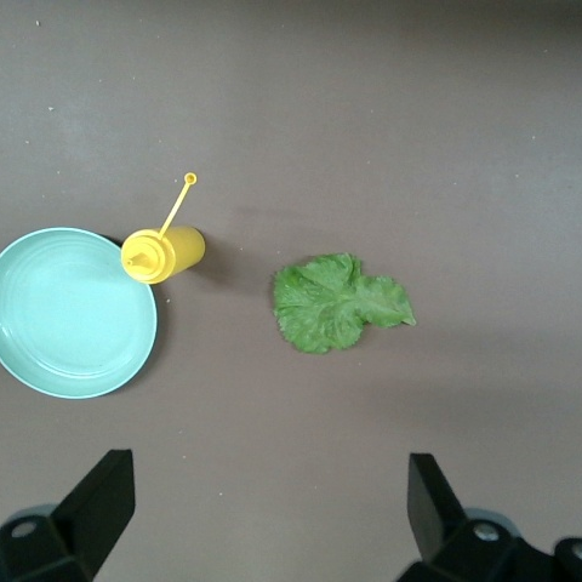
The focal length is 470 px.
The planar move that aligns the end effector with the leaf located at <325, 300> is 0.037 metres right and 0.007 metres up.
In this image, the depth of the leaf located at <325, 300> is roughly 0.548 metres.
